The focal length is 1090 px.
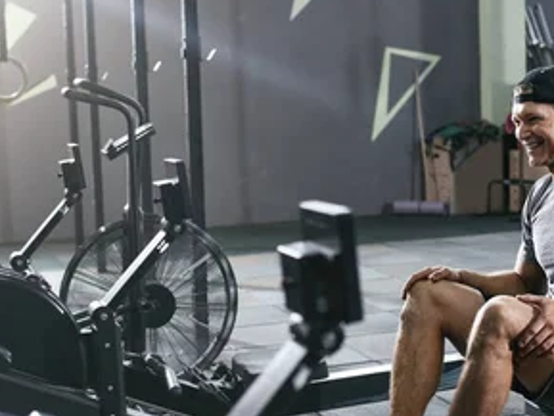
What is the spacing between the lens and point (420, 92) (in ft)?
31.3

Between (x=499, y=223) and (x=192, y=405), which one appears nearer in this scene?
(x=192, y=405)

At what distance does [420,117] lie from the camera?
9.41 meters

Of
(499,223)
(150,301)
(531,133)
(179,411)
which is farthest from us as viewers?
(499,223)

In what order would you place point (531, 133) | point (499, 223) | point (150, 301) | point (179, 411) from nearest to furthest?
point (531, 133)
point (179, 411)
point (150, 301)
point (499, 223)

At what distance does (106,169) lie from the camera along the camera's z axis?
8.60 metres

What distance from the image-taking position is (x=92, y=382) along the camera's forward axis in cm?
264

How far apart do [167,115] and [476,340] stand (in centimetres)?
665

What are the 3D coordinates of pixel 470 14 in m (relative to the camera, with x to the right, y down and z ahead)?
(1.72, -1.72, 9.62)

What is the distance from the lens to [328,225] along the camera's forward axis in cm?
134

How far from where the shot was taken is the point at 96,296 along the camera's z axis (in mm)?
4016

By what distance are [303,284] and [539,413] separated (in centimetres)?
149

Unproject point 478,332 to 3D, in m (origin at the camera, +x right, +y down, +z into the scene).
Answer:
(0.44, 0.27, 2.34)

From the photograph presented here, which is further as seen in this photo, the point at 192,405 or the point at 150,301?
the point at 150,301

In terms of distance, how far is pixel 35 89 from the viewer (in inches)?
330

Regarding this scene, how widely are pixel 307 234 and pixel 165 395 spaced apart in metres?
1.67

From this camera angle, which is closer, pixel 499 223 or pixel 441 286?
pixel 441 286

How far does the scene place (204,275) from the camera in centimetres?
379

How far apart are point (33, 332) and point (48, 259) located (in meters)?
4.91

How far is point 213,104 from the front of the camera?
8.95 m

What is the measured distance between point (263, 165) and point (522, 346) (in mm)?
6875

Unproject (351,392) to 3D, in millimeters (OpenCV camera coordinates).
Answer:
(230, 566, 3328)

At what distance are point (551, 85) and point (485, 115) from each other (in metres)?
7.21
